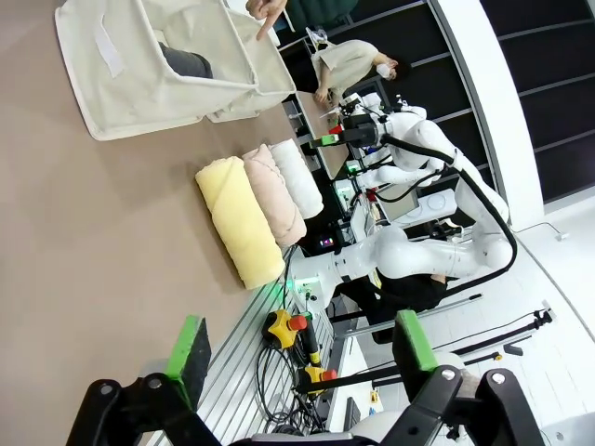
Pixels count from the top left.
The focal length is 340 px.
**Question:** Because of the dark grey towel at column 187, row 64, which side of the frame is the safe lane, left or right?
**Answer:** Right.

**Question:** With the camera held level facing south, which way from centre lies the dark grey towel at column 187, row 64, east or west?
**Answer:** East.

